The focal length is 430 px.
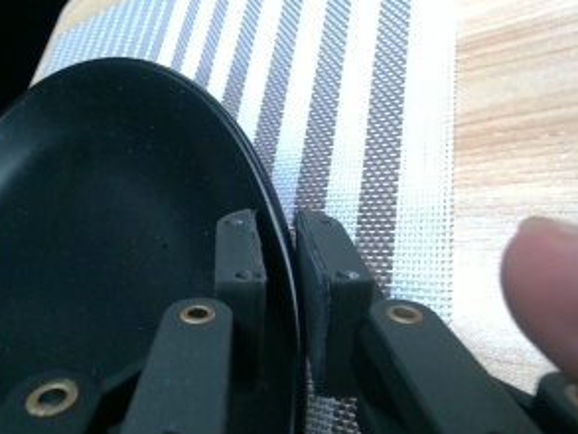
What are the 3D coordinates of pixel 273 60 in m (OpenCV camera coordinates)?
(-0.007, -0.065, 0.177)

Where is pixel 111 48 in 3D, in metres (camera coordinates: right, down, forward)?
(-0.114, -0.108, 0.263)

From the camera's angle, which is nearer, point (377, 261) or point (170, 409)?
point (170, 409)

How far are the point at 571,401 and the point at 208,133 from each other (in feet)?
0.376

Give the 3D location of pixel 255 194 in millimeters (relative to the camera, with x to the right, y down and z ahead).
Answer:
(-9, -6, 111)

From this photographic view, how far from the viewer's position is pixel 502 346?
10.1 cm

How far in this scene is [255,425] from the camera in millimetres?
90

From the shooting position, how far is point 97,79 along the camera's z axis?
175mm

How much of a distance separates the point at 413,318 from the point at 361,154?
0.245 ft

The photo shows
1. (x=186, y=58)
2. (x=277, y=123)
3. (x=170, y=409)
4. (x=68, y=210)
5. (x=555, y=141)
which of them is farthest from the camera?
(x=186, y=58)

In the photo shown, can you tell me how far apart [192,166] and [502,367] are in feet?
0.361

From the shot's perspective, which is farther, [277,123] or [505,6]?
[277,123]

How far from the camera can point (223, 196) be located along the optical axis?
0.132m

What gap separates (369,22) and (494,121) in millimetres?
63

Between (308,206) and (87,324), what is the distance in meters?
0.100

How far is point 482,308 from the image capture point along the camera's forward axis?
4.15 inches

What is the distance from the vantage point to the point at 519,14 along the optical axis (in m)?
0.131

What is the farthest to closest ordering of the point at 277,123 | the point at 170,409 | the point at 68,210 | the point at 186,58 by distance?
the point at 186,58 > the point at 68,210 > the point at 277,123 > the point at 170,409

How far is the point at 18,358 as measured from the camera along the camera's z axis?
16.4 centimetres

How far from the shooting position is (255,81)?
0.178m

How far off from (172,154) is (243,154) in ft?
0.185

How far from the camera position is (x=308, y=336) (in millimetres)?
87
